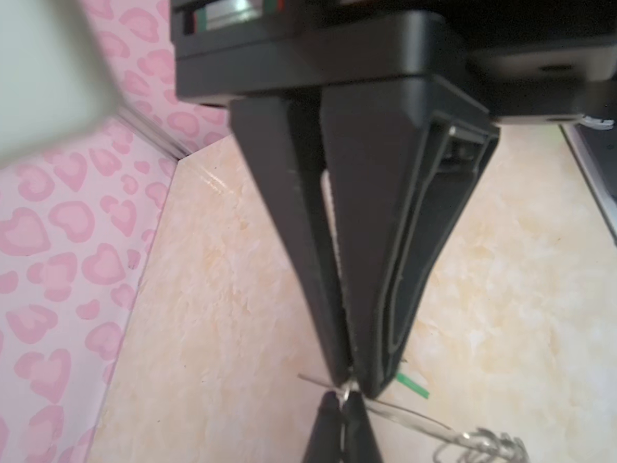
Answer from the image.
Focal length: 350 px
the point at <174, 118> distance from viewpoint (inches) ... 32
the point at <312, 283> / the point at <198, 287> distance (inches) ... 21
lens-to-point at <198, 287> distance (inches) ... 23
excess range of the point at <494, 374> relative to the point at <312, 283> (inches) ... 8
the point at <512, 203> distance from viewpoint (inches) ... 14
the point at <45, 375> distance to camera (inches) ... 23
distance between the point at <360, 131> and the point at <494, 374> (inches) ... 12
